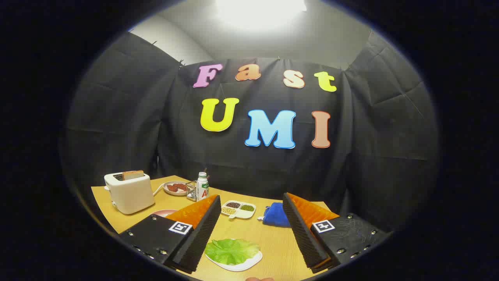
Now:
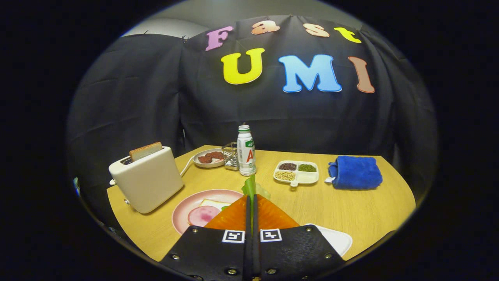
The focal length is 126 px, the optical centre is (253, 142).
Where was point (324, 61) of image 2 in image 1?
[286, 118]
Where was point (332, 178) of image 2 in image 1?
[263, 216]
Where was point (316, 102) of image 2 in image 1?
[270, 156]
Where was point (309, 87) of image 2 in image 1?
[267, 143]
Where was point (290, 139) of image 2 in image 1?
[243, 183]
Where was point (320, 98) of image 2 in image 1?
[274, 153]
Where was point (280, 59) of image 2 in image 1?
[249, 112]
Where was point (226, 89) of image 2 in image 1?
[200, 132]
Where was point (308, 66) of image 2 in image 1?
[271, 122]
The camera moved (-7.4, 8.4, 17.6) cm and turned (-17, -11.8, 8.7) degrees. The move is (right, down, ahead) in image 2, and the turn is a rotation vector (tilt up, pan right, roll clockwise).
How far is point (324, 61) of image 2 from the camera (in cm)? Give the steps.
In image 1: (286, 118)
Lens distortion: too large to triangulate
Depth by eye ≈ 47.2 cm
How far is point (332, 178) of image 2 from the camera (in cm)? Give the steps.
In image 1: (263, 216)
Lens distortion: too large to triangulate
Depth by eye ≈ 34.2 cm
